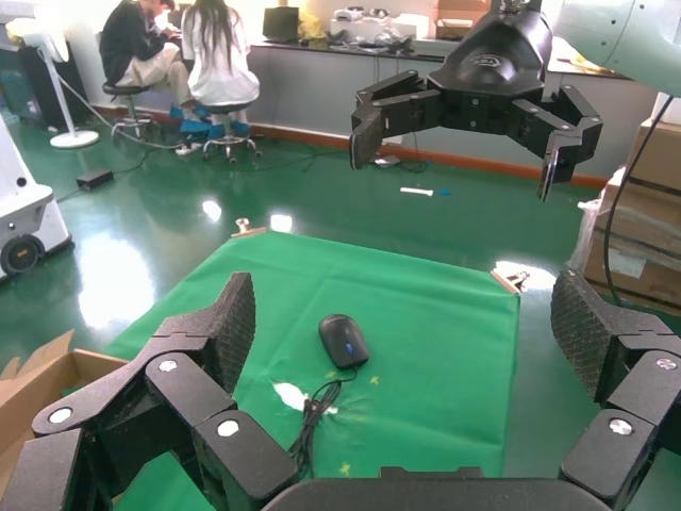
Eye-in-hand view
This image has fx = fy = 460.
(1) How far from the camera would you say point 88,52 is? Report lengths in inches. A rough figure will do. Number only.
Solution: 149
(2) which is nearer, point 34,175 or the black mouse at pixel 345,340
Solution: black mouse at pixel 345,340
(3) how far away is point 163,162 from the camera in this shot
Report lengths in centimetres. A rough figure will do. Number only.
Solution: 336
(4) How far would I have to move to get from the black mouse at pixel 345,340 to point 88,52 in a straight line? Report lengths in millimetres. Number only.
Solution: 4057
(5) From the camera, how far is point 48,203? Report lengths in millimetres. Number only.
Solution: 2195
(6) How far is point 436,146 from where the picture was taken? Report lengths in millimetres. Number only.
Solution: 3379
